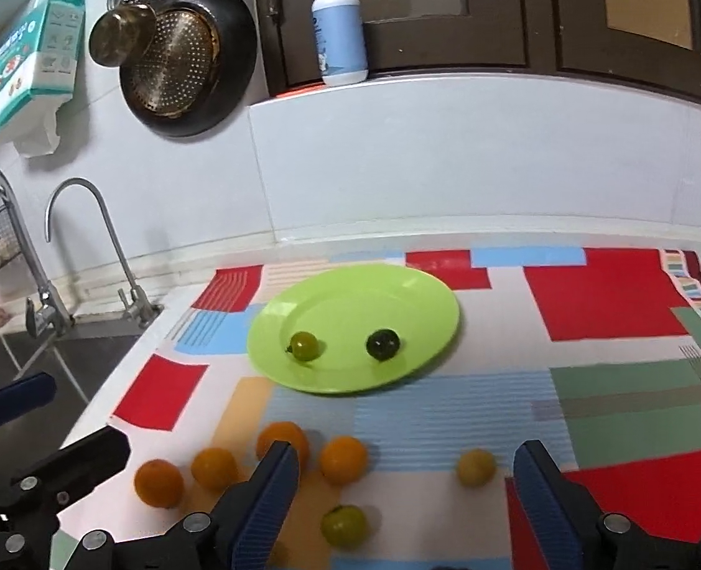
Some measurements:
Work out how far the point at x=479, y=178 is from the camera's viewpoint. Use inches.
17.9
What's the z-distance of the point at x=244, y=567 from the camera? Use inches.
2.5
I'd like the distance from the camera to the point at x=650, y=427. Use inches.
8.5
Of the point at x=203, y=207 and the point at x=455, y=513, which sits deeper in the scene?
point at x=203, y=207
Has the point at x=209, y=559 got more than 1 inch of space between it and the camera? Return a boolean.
True
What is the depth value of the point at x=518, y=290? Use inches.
16.3
